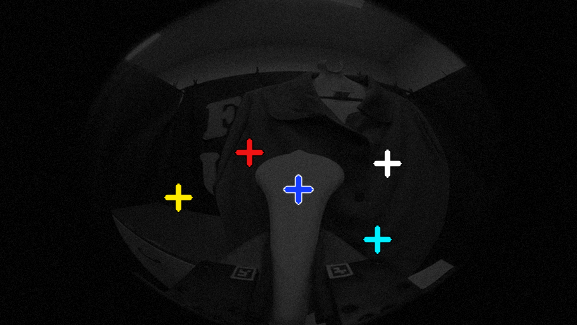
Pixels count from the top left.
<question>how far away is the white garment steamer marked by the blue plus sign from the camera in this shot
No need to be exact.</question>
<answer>about 127 mm</answer>
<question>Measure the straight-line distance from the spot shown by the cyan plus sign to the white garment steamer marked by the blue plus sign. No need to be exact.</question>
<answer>about 184 mm</answer>
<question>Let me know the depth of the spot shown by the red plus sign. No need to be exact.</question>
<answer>about 217 mm</answer>
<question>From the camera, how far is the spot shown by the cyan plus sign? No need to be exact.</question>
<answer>about 186 mm</answer>
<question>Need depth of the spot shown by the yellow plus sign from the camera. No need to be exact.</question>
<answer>about 839 mm</answer>
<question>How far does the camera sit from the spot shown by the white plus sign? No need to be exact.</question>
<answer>about 205 mm</answer>
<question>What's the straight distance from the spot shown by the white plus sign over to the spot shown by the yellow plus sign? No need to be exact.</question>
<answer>about 1212 mm</answer>
